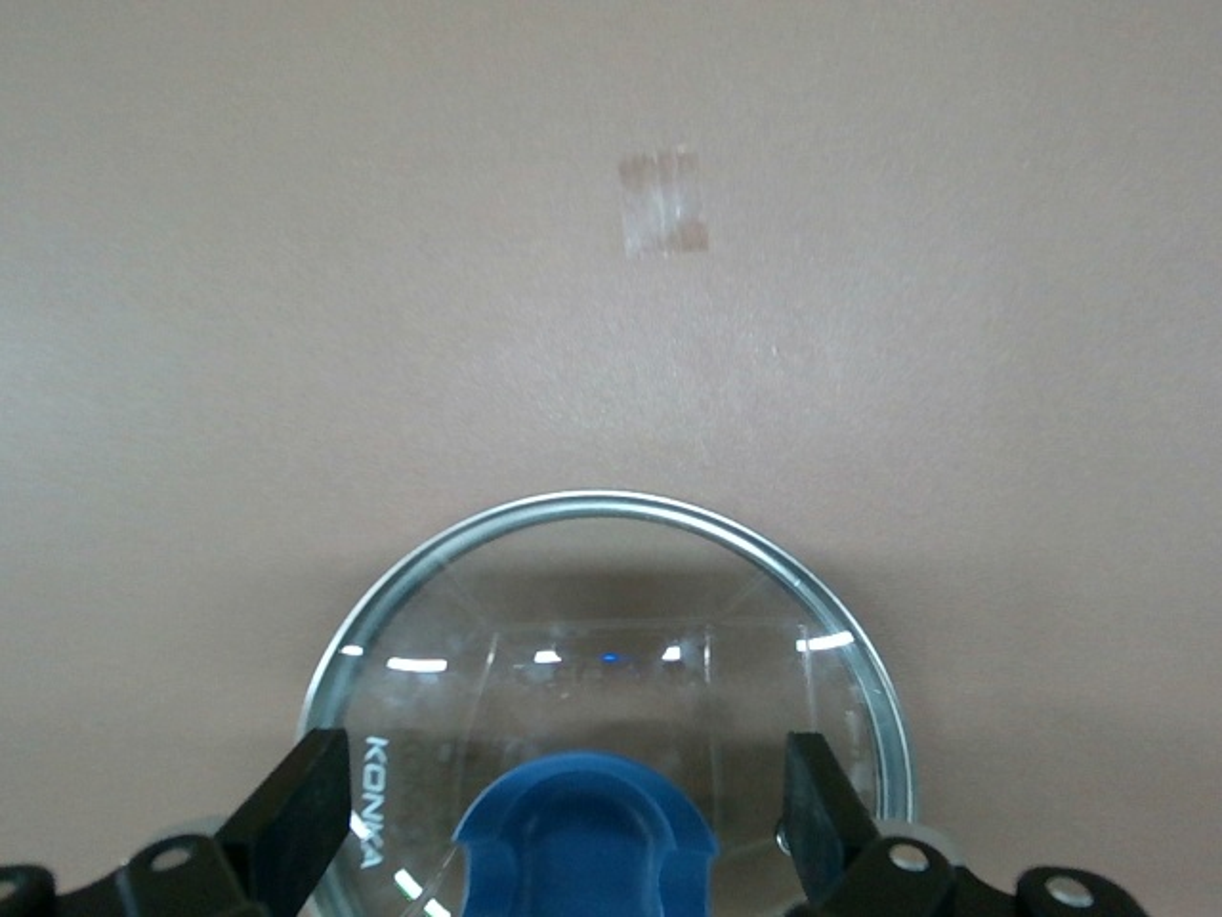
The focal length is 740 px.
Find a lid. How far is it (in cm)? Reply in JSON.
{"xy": [631, 625], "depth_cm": 20.7}
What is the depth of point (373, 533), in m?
0.211
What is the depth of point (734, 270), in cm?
20.7
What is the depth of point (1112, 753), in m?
0.200
